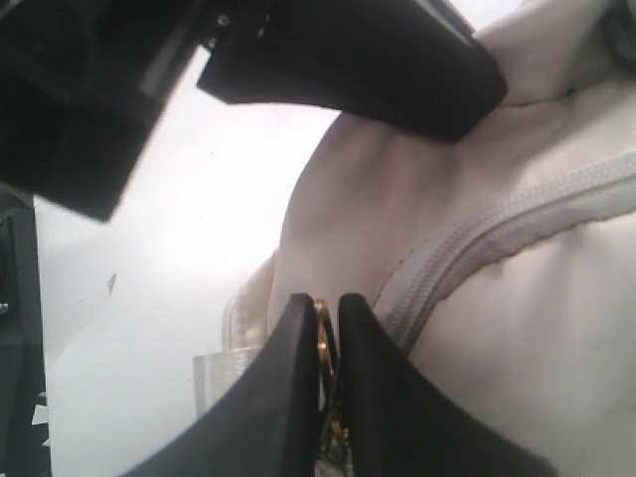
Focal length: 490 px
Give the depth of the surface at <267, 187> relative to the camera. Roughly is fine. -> 327mm
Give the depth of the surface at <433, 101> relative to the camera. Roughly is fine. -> 127mm
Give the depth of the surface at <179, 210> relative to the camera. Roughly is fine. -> 344mm
